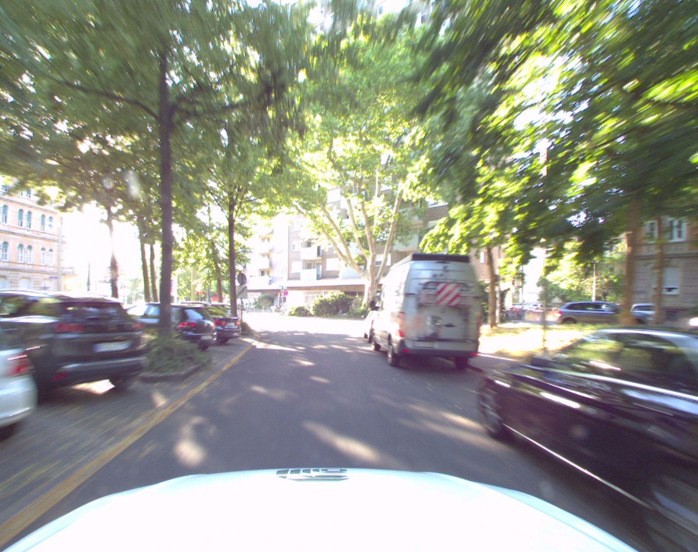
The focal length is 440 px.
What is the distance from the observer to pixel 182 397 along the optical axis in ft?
22.9

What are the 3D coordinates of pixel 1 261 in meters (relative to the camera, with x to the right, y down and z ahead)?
(-40.02, -1.73, 46.70)

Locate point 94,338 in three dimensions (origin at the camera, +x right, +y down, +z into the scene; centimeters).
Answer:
(-374, 91, 604)

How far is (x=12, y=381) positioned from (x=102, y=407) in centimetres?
198

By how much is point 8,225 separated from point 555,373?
200 ft

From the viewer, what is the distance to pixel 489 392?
5497 mm

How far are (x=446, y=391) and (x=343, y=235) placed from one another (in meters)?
36.3

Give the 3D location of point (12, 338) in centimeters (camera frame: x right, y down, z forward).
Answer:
(-349, 63, 417)

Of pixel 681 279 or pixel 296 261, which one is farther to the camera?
pixel 296 261

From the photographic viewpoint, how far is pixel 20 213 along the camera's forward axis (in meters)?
50.0

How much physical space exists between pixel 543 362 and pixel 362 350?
1020 centimetres

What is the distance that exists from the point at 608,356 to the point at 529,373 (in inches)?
37.3

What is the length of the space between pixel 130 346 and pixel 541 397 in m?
5.70

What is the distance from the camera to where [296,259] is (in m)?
58.5

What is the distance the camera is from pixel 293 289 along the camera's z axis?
5857 centimetres

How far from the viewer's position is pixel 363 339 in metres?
19.5

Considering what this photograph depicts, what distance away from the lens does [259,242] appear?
242 ft

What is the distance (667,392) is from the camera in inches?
117

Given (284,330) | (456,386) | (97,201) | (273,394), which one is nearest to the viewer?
(273,394)

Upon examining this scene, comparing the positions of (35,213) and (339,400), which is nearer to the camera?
(339,400)

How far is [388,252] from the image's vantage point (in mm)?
48320

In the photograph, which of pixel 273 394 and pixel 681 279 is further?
pixel 681 279

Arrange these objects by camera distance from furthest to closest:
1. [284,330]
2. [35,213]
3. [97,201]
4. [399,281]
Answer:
[35,213], [284,330], [97,201], [399,281]
